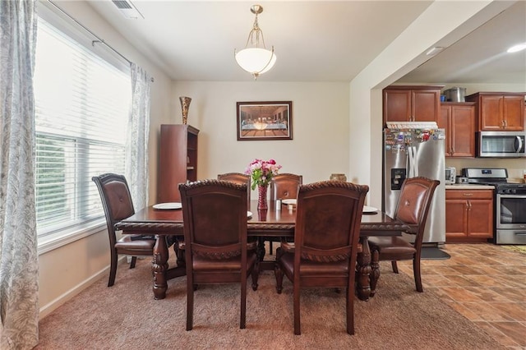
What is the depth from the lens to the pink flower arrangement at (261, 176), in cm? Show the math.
Edges: (247, 168), (280, 168)
Real span parallel to the image plane ≈ 30.0 cm
Span in pixels = 280 - 247 = 33 px
Focal length ≈ 240 px
Depth = focal length × real span / span in pixels = 240 × 30.0 / 33 = 218.2 cm
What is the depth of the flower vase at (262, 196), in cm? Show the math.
Edges: (262, 185), (262, 210)
Real span parallel to the image plane ≈ 24.2 cm
Span in pixels = 210 - 185 = 25 px
Depth = focal length × real span / span in pixels = 240 × 24.2 / 25 = 232.3 cm
